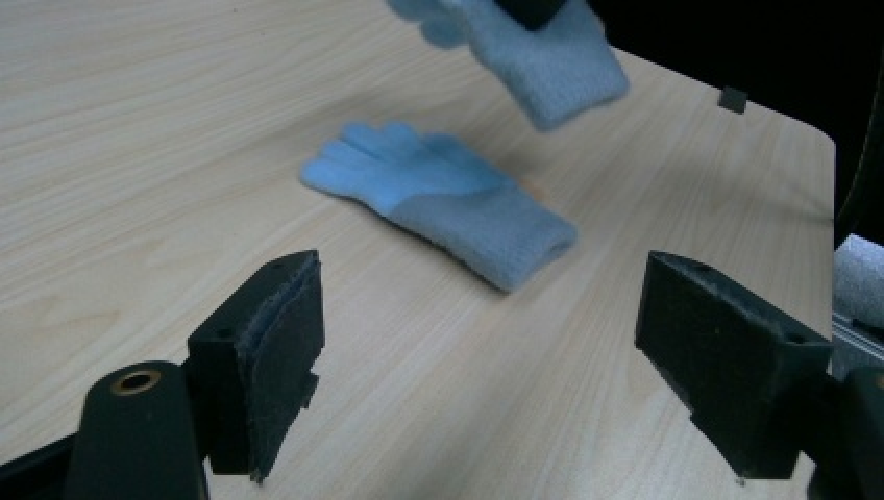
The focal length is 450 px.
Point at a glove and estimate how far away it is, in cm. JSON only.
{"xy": [415, 176], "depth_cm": 22.5}
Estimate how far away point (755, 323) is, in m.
0.070
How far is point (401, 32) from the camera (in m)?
0.374
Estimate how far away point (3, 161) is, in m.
0.203
